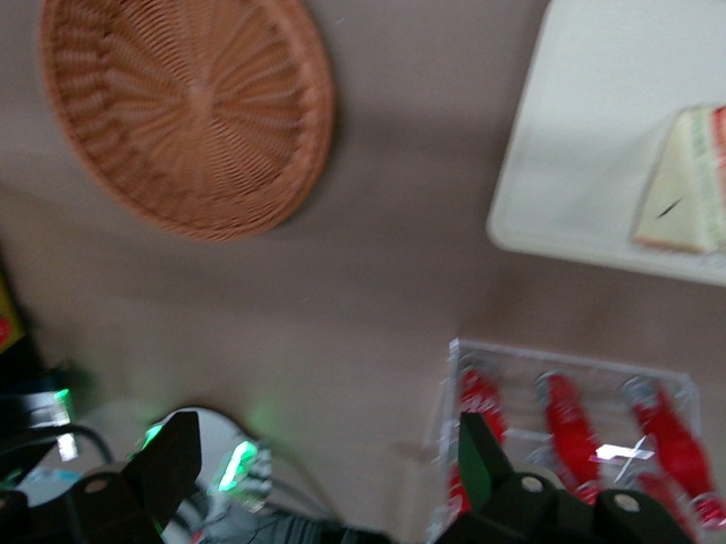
Quick one: pixel 705,178 nearer the lens than pixel 163,496? Answer: no
Where along the depth axis is pixel 103,516, counting from the camera? Answer in cm. Answer: Pixel 103,516 sits about 9.3 cm away.
nearer the camera? pixel 276,317 or pixel 106,121 Answer: That's pixel 106,121.
Compare pixel 631,104 with pixel 574,417: which one is closer to the camera? Answer: pixel 631,104
